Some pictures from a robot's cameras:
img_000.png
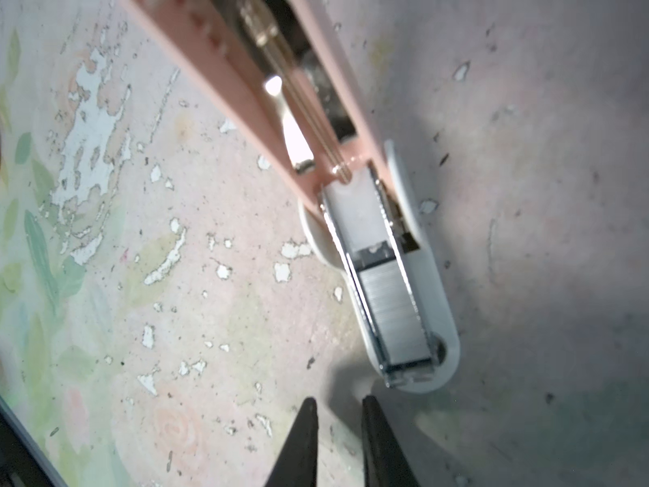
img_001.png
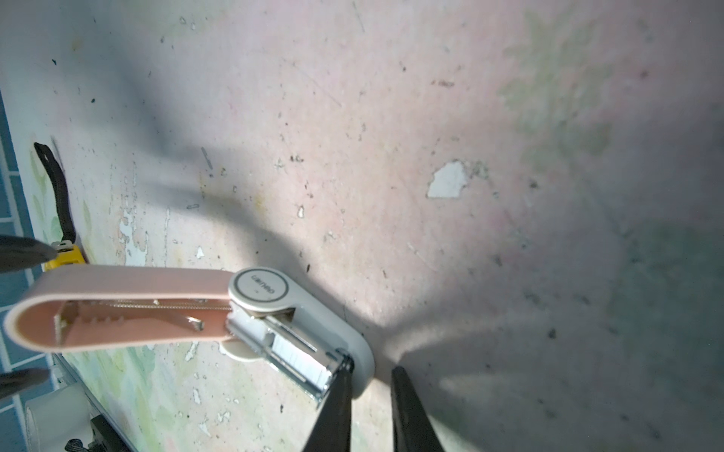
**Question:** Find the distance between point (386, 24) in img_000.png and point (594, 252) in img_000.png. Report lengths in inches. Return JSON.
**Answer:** {"answer_in": 3.3}

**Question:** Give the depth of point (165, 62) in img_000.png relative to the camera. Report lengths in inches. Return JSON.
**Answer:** {"answer_in": 5.1}

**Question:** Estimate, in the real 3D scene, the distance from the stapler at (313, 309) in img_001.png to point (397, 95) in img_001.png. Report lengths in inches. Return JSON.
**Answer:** {"answer_in": 3.1}

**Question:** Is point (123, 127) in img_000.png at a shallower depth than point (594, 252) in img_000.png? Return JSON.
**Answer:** {"answer": false}

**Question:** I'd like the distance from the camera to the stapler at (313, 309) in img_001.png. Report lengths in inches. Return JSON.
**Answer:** {"answer_in": 4.0}

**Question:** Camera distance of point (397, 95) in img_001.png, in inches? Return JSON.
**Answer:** {"answer_in": 3.1}

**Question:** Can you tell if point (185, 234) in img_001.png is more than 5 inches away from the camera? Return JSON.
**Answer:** {"answer": true}

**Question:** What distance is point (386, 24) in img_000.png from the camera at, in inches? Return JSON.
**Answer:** {"answer_in": 3.4}

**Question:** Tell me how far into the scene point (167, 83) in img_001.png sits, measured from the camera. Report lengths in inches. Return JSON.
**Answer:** {"answer_in": 5.4}

